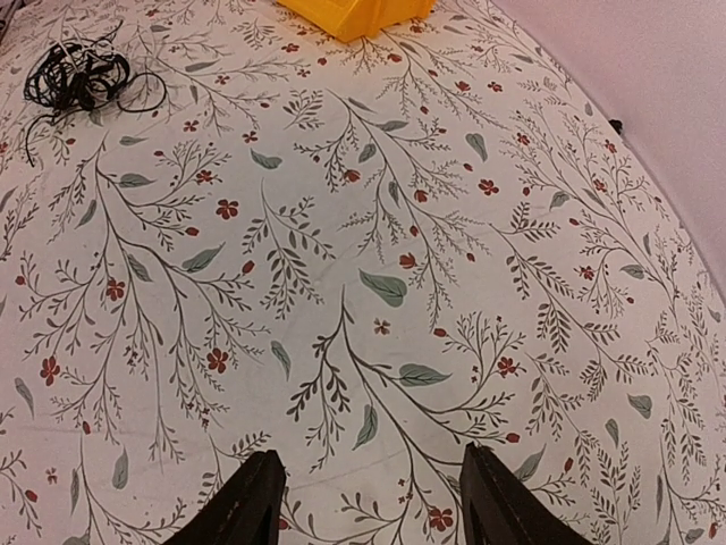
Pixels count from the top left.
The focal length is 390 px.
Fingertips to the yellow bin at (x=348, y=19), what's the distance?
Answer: ~14.1 inches
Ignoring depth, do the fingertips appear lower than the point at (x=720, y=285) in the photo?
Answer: yes
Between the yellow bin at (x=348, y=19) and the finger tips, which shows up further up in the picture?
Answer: the yellow bin at (x=348, y=19)
